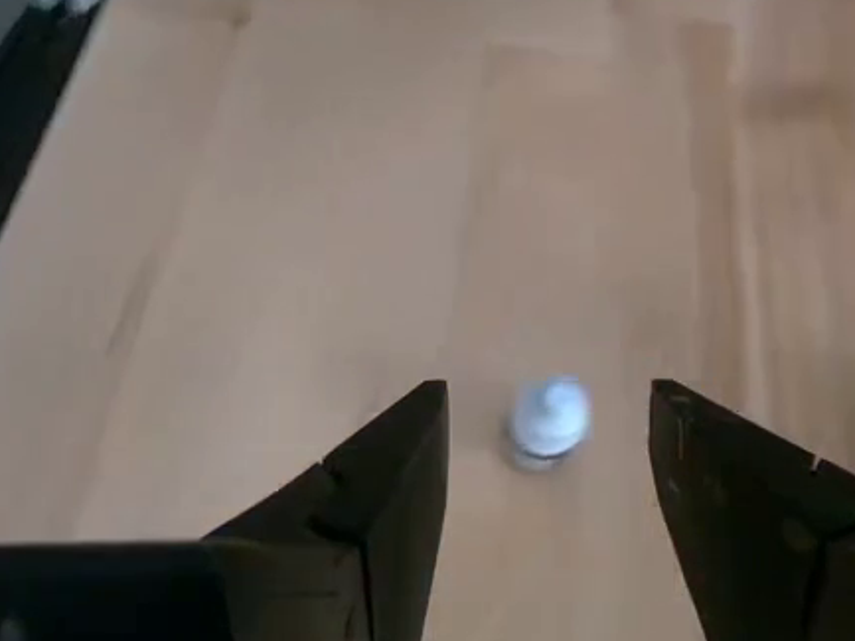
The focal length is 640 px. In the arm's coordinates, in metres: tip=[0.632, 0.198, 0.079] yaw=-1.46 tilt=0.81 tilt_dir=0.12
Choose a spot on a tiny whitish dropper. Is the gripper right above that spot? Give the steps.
Tiny whitish dropper: at (547, 419)
Where the gripper would land: (541, 451)
Gap right in the image ≈ 0.000 m
Gap up in the image ≈ 0.004 m
Image right, in the arm's axes = (cos(yaw), sin(yaw)) = (cos(-1.46), sin(-1.46)) = (0.111, -0.994)
Image up, in the arm's axes = (-sin(yaw), cos(yaw)) = (0.994, 0.111)
Move = gap right × image right + gap up × image up = 0.000 × (0.111, -0.994) + 0.004 × (0.994, 0.111) = (0.004, 0.000) m
New position = tip + move = (0.632, 0.198) + (0.004, 0.000) = (0.636, 0.198) m
Length of the move = √(0.004² + 0.000²) = 0.004 m
Lined up (within 0.02 m)? 0.004 < 0.02, so yes
